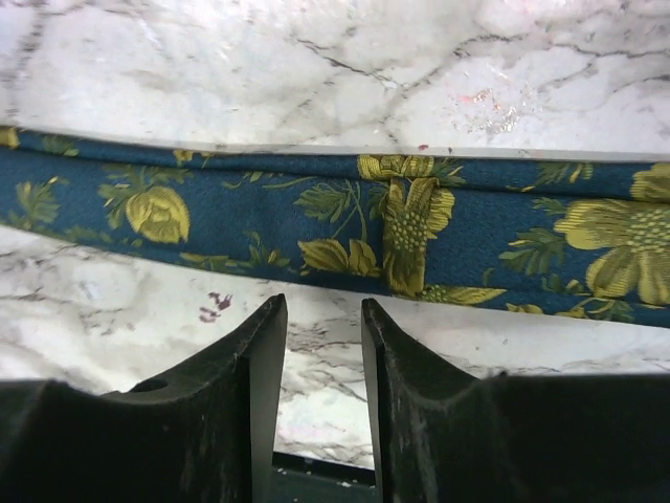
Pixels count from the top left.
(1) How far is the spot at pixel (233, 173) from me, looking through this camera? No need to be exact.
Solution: About 0.15 metres.
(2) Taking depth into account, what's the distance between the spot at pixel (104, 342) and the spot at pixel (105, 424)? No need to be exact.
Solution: approx 0.19 metres
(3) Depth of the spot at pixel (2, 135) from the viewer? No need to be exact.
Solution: That's 0.16 metres.
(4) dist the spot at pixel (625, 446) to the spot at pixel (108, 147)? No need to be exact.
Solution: About 0.17 metres apart.
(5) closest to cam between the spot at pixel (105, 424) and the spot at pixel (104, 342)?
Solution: It's the spot at pixel (105, 424).
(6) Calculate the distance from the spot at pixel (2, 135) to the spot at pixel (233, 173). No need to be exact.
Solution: My estimate is 0.10 metres.
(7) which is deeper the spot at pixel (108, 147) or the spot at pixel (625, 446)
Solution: I'd go with the spot at pixel (108, 147).
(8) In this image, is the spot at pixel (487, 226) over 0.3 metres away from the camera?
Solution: No.
